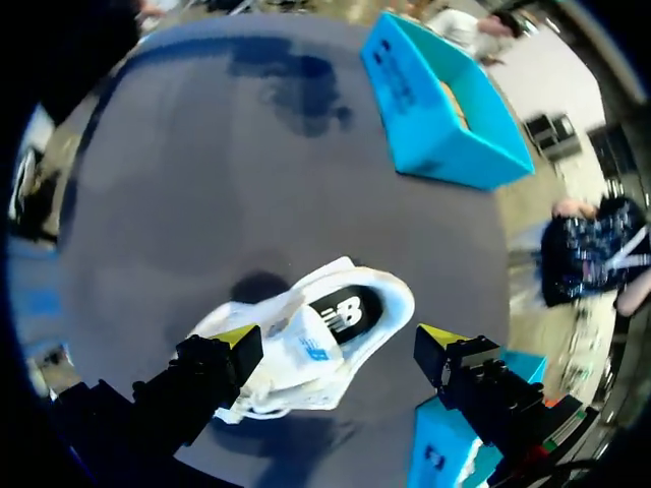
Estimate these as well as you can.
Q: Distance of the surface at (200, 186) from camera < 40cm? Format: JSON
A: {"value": true}
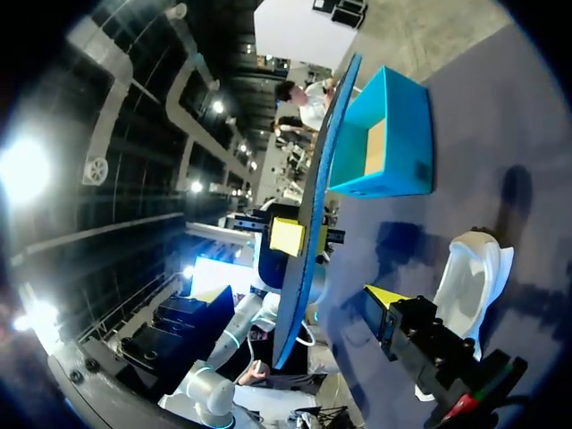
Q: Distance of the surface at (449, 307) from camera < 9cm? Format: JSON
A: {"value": false}
